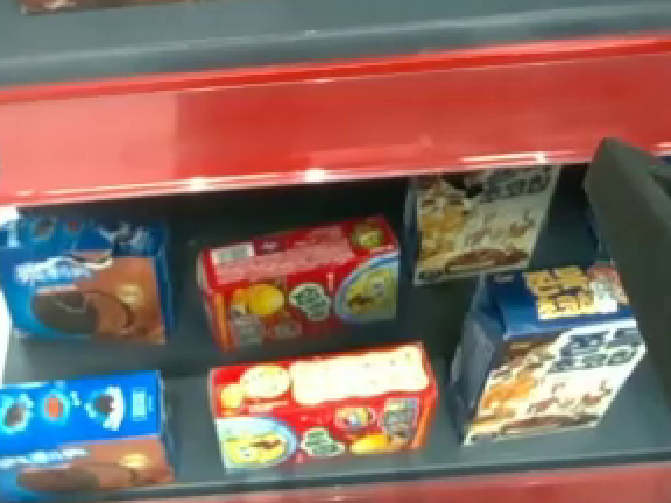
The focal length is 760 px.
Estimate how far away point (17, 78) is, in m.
0.234
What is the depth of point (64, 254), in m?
0.527
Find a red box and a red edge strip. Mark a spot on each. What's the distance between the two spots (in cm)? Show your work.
Red box: pixel (336, 404), depth: about 46.5 cm
Red edge strip: pixel (518, 497), depth: about 51.2 cm
Difference across the image: about 15.0 cm
Depth difference = 51.2 - 46.5 = 4.7 cm
Total distance = sqrt(difference across the image^2 + depth difference^2) = sqrt(15.0^2 + 4.7^2) = 15.7 cm
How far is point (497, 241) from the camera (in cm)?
57.2
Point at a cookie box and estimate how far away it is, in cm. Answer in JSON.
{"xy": [68, 436], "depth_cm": 45.5}
